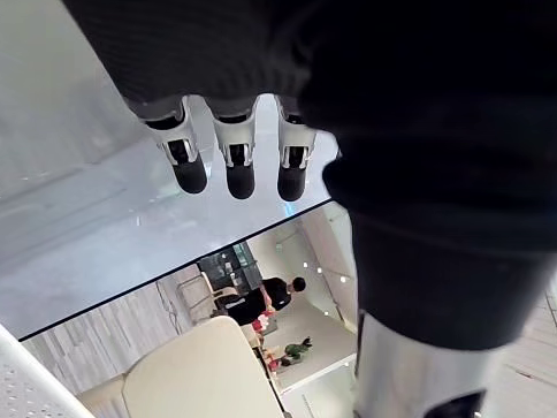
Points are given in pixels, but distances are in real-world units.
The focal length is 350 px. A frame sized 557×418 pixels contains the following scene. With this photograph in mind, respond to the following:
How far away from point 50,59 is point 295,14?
0.177 m

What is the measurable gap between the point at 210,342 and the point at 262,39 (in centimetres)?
44.1

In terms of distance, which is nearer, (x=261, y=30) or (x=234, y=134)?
(x=261, y=30)

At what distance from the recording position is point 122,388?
1.287 feet

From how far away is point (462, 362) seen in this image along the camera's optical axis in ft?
0.199

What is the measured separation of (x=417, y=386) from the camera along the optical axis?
6.4 centimetres

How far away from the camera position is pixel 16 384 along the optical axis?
0.296 m

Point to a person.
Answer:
(265, 297)

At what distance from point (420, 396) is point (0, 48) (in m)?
0.215

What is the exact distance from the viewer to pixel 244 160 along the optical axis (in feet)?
0.542

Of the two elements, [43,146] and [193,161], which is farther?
[43,146]

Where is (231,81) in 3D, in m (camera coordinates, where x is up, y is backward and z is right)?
(0.026, -0.074, -0.010)

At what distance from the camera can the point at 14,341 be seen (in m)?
0.296

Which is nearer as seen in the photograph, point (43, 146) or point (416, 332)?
point (416, 332)

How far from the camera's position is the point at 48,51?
172mm

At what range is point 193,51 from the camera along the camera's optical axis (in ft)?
0.220

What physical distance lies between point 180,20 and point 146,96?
0.029m

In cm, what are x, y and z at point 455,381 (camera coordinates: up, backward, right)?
(-3.1, -6.2, 3.2)
